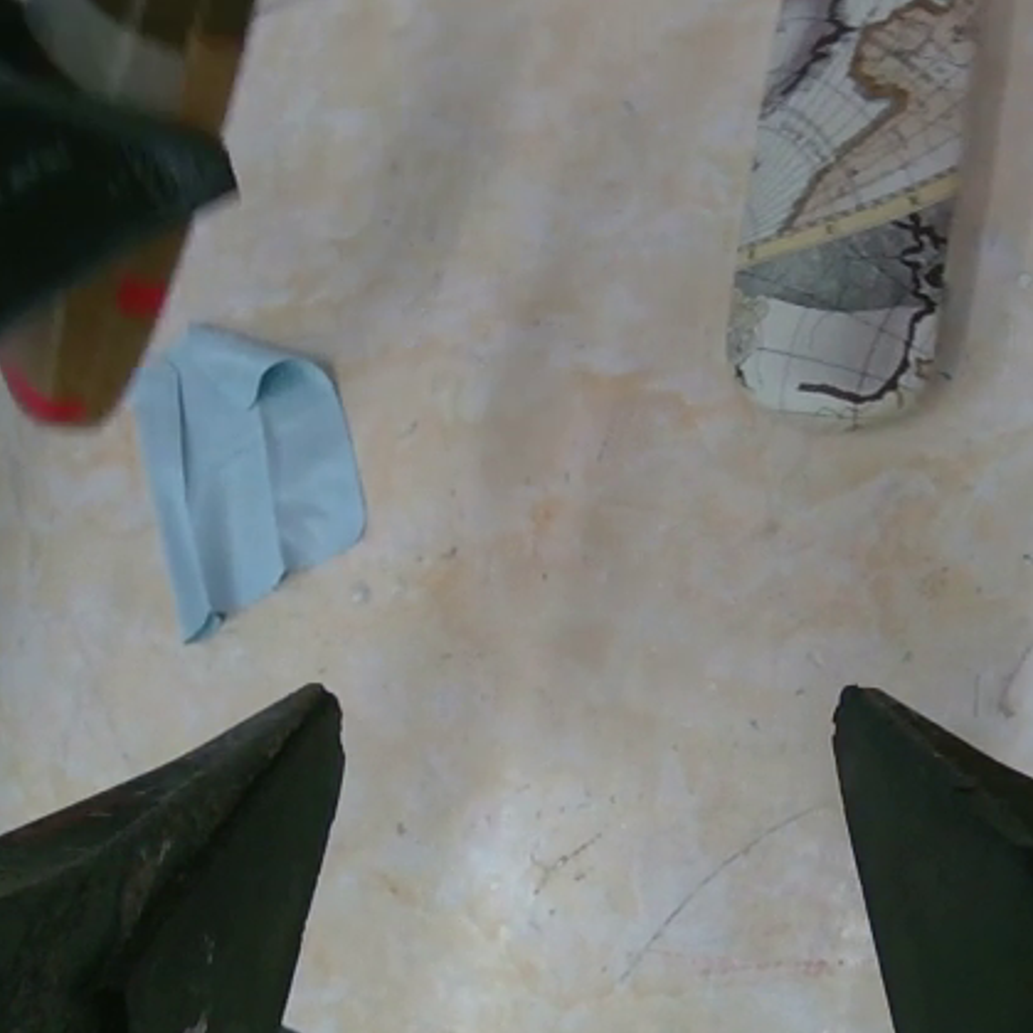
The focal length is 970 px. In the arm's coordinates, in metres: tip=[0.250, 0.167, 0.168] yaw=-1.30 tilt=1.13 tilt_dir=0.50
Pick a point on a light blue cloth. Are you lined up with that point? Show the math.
Light blue cloth: at (250, 452)
Going straight down, the gripper lands at: (830, 738)
Error right in the picture ≈ -0.240 m
Error up in the picture ≈ 0.121 m
Picture right, in the arm's axes = (cos(yaw), sin(yaw)) = (cos(-1.30), sin(-1.30)) = (0.267, -0.964)
Picture up, in the arm's axes = (-sin(yaw), cos(yaw)) = (0.964, 0.267)
Move = error right · picture right + error up · picture up = -0.240 · (0.267, -0.964) + 0.121 · (0.964, 0.267) = (0.053, 0.264) m
Target = tip + move = (0.250, 0.167) + (0.053, 0.264) = (0.303, 0.431) m
Length of the move = √(0.053² + 0.264²) = 0.269 m
Lined up (within 0.02 m)? 0.269 ≥ 0.02, so no
